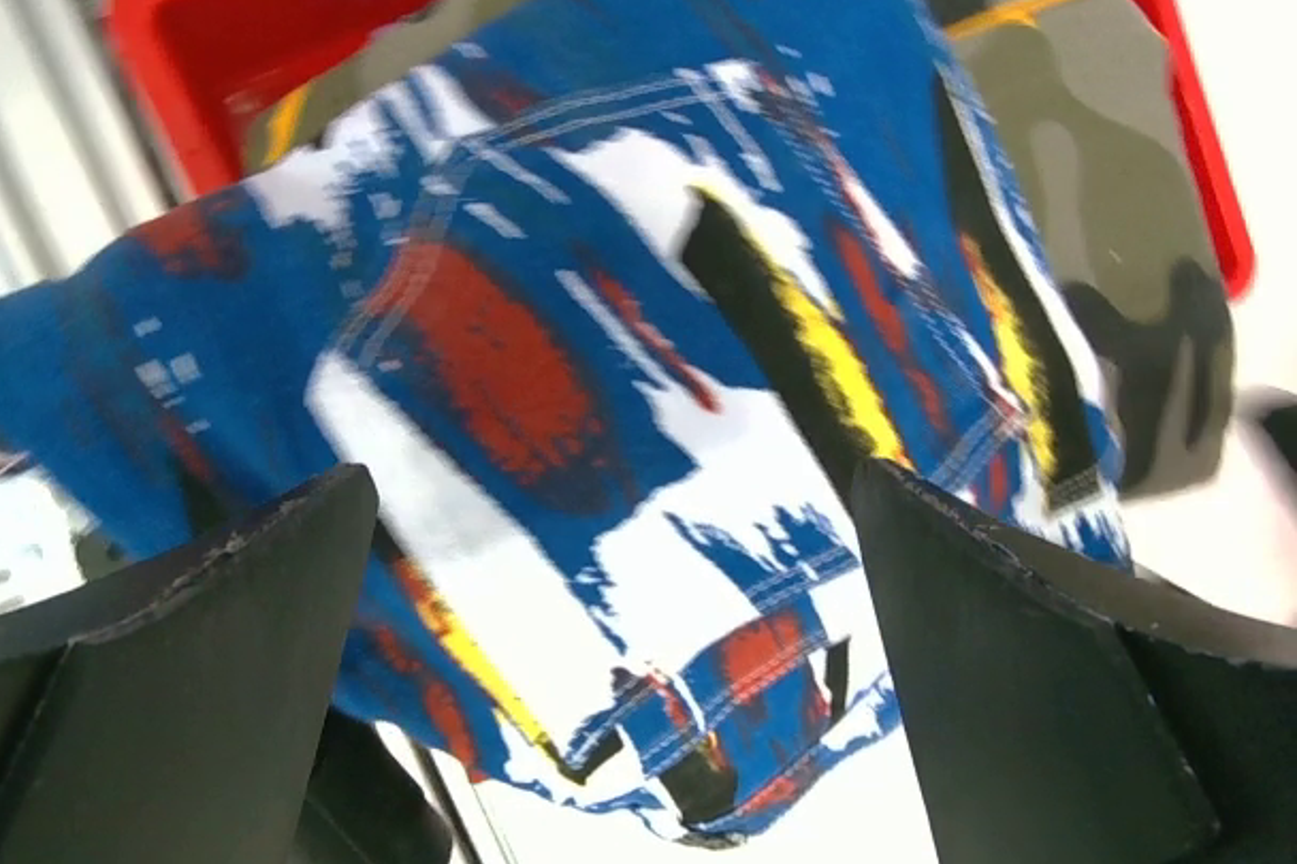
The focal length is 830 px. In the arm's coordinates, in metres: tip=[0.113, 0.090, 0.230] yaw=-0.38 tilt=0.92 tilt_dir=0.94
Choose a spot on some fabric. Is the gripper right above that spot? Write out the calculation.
Fabric: pixel (679, 246)
Spot straight below the gripper: (555, 447)
Offset right in the image: about 0.030 m
Offset up in the image: about 0.045 m
Image right, in the arm's axes = (cos(yaw), sin(yaw)) = (cos(-0.38), sin(-0.38)) = (0.929, -0.371)
Image up, in the arm's axes = (-sin(yaw), cos(yaw)) = (0.371, 0.929)
Move = offset right * image right + offset up * image up = 0.030 * (0.929, -0.371) + 0.045 * (0.371, 0.929) = (0.045, 0.031) m
New position = tip + move = (0.113, 0.090) + (0.045, 0.031) = (0.158, 0.121) m
Length of the move = sqrt(0.045^2 + 0.031^2) = 0.055 m
Lined up (within 0.02 m)? 0.055 >= 0.02, so no
